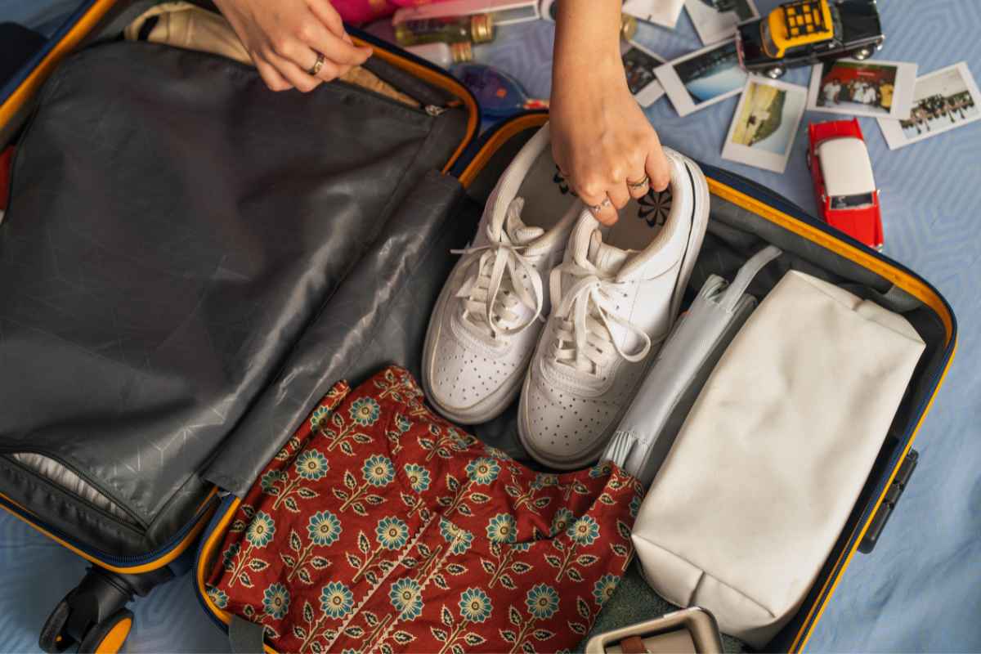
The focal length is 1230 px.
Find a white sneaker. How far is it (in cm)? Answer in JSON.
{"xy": [609, 317], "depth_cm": 98.8}
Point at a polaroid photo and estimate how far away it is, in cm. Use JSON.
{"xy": [862, 88], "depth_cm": 115.9}
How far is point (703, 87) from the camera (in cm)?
118.5
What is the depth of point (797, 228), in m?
0.978
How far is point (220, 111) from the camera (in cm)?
106.6
